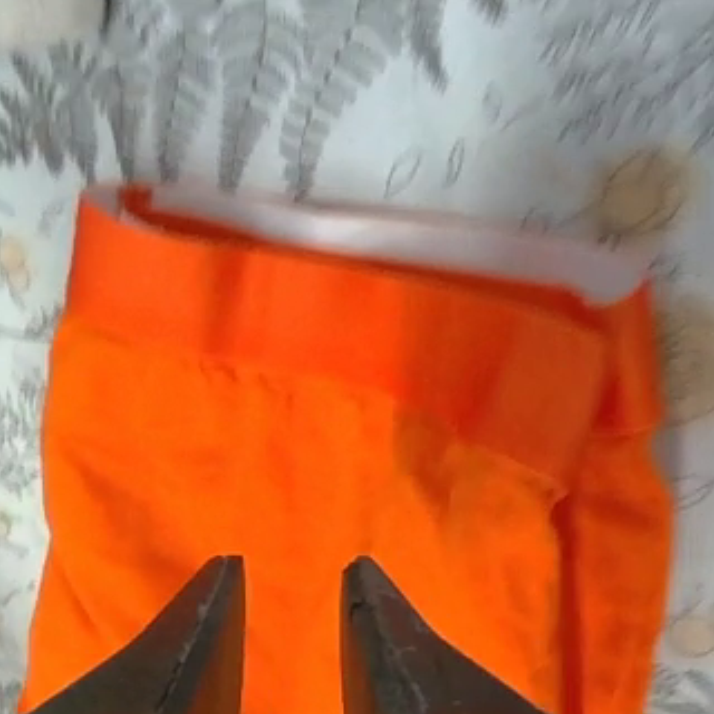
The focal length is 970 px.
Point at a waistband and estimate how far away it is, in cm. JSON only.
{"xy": [460, 315], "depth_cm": 21.9}
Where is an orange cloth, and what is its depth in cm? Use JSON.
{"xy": [329, 407], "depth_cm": 24.3}
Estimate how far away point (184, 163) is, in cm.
26.1
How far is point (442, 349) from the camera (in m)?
0.223
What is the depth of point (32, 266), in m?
0.293
